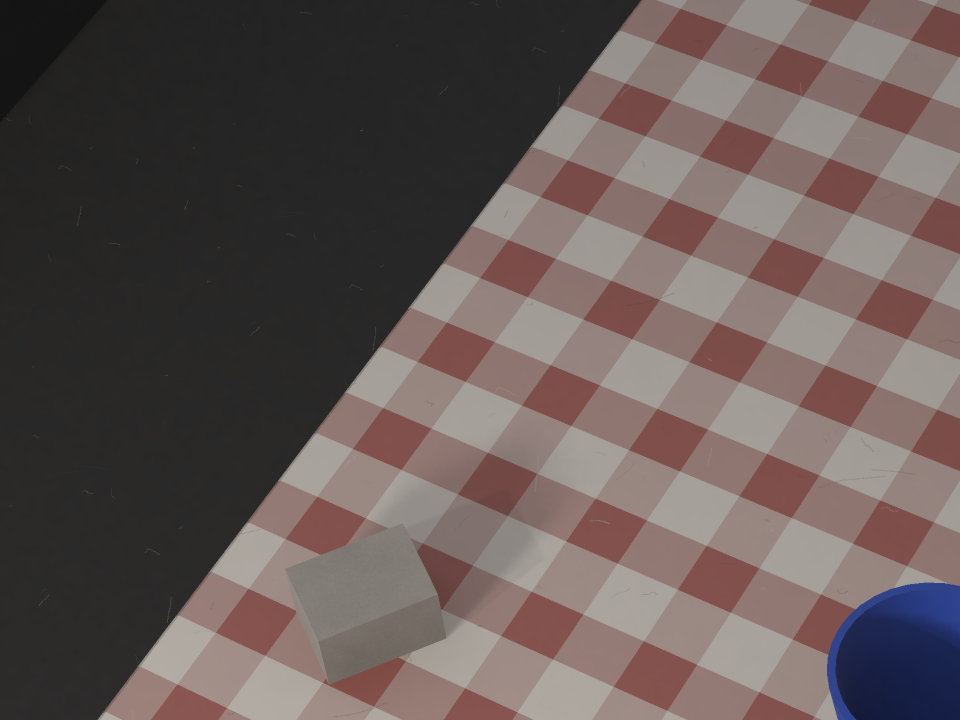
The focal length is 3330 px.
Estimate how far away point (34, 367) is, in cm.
256.3
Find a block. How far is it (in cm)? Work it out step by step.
Location: (366, 603)
Endpoints: (303, 628), (429, 578)
Span in the image = sqrt((429 - 303)^2 + (628 - 578)^2) = 136 px
Real span: about 5.1 cm
Distance = focal length * real span / span in the image = 3330 * 5.1 / 136 = 124.9 cm
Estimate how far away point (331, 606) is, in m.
1.26
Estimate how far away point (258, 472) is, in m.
2.48
